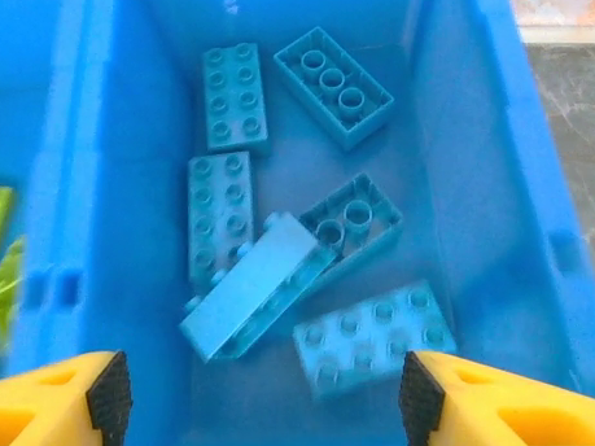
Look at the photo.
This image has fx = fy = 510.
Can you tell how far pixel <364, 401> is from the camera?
236 millimeters
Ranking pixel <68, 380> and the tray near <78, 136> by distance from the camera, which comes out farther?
the tray near <78, 136>
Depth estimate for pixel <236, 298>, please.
211 millimeters
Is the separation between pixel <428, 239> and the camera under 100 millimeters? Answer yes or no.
no
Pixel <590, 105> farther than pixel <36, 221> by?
121 millimeters
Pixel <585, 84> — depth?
282 millimeters
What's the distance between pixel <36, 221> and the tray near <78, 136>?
31 millimeters
